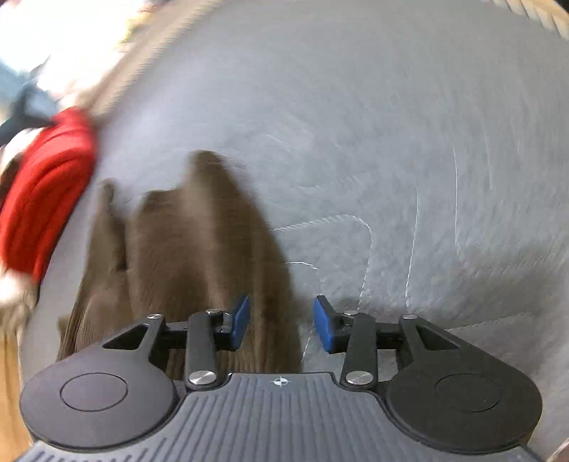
Looking at the spot at column 429, row 47 and the spot at column 170, row 184, the one further back is the spot at column 170, row 184.
The spot at column 439, row 108 lies at roughly 16.3 cm from the camera.
The z-distance from the camera to the spot at column 250, row 176 is 23.7 cm.
Seen from the camera, the spot at column 63, row 182 lies at a depth of 62.2 cm.
In this image, the depth of the spot at column 285, row 129 is roughly 24.0 cm.
